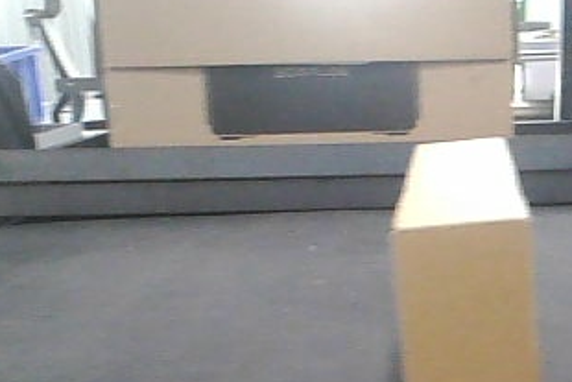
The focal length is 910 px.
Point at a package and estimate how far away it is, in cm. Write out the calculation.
Position in the image: (471, 346)
Edges: (401, 353), (537, 344)
Span in the image = sqrt((537 - 401)^2 + (353 - 344)^2) = 136 px
Physical span ≈ 5.0 cm
Distance = focal length * physical span / span in the image = 910 * 5.0 / 136 = 33.5 cm
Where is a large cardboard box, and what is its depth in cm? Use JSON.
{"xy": [309, 41], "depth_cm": 118.4}
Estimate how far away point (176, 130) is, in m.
1.241
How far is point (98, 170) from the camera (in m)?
1.035
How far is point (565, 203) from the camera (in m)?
1.020
